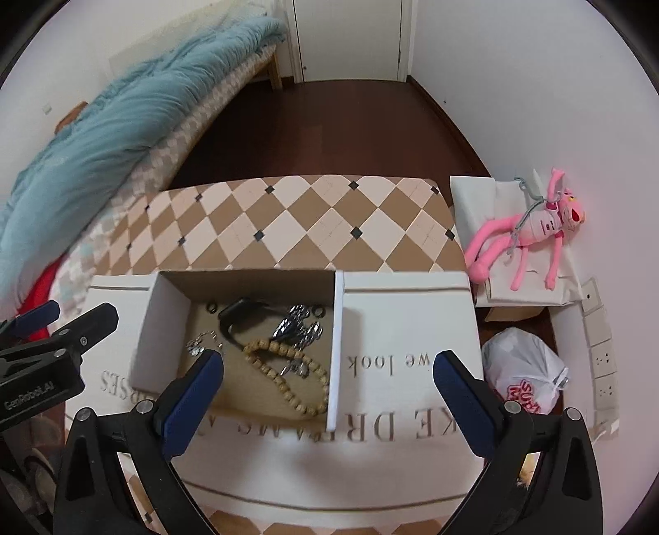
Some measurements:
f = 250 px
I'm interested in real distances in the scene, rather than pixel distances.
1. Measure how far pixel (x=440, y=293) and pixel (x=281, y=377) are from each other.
187 mm
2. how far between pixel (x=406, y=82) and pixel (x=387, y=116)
839 mm
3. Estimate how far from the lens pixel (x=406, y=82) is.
1601 mm
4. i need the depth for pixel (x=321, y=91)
1504 mm
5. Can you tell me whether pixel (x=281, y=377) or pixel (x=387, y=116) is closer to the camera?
pixel (x=281, y=377)
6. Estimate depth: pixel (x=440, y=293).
258 mm
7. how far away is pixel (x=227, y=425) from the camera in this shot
205 mm
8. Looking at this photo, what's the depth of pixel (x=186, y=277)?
216 mm
